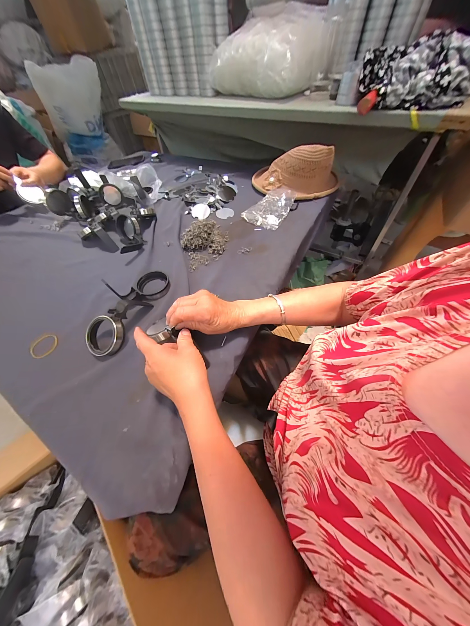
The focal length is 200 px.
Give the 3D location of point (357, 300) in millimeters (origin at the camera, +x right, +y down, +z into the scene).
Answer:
(195, -19, 318)

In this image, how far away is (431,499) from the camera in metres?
0.117

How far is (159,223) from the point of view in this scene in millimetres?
588

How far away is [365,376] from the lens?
0.619ft

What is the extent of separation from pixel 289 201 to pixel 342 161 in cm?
24.3

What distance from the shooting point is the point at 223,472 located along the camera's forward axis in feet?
0.744

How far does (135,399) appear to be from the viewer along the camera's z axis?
320 millimetres

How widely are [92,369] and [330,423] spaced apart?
0.378 m

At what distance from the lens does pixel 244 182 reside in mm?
716

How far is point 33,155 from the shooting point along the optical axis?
0.765 m

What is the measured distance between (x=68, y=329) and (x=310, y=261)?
81.5 centimetres

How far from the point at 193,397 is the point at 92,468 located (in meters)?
0.176

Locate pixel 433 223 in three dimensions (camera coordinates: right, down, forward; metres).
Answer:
(0.724, -0.327, 0.729)

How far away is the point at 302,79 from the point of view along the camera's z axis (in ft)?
2.004

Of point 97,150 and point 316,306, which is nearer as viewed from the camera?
point 316,306

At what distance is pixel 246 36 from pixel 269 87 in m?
0.133

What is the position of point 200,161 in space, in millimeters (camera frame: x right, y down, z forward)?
(-146, -643, 847)

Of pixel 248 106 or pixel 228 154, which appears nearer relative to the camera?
pixel 248 106

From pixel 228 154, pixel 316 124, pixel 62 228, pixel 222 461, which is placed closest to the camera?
pixel 222 461

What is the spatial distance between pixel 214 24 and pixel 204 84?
0.130 m

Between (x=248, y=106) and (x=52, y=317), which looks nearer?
(x=52, y=317)

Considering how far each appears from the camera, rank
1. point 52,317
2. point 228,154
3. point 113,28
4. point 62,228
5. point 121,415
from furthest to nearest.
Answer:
point 113,28, point 228,154, point 62,228, point 52,317, point 121,415

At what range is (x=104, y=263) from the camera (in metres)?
0.503
